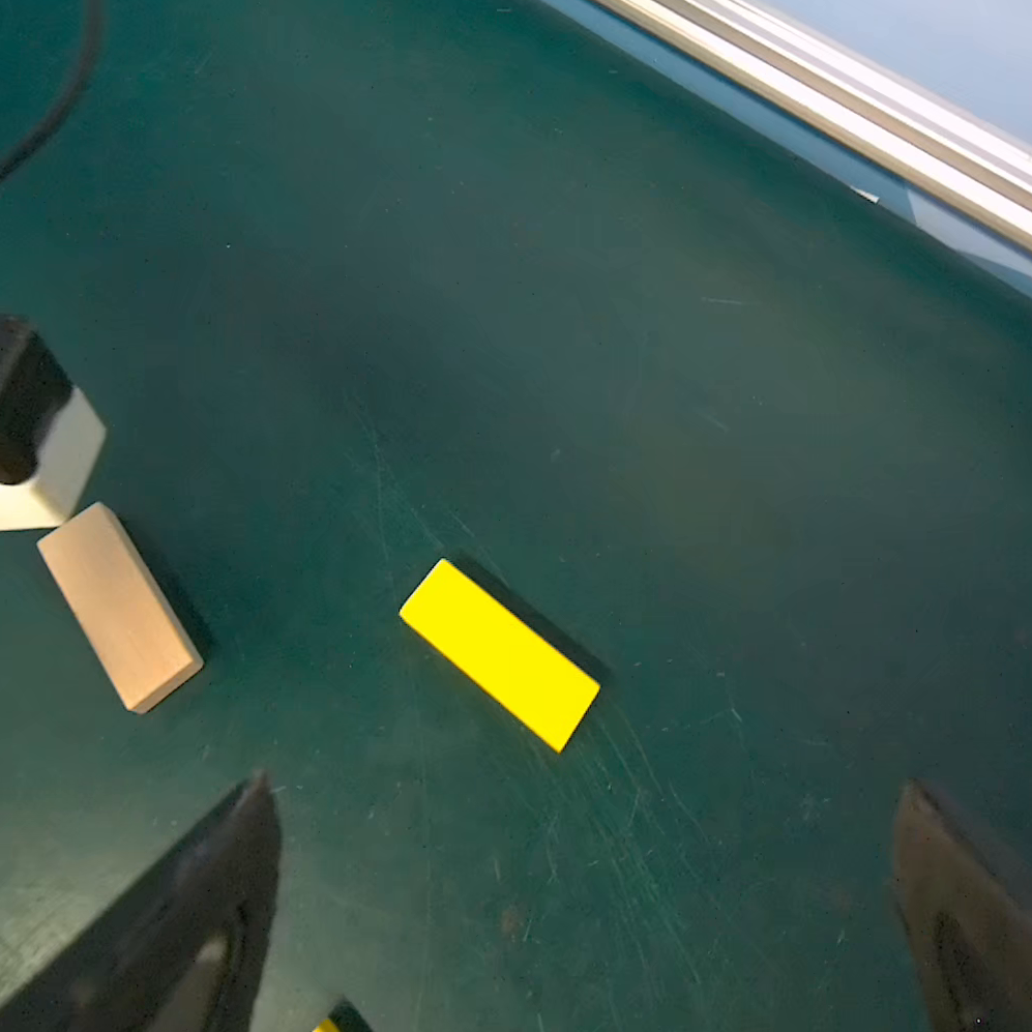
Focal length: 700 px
Question: what length is the yellow block at 454,615
(Unit: cm) Round it.
Answer: 9 cm

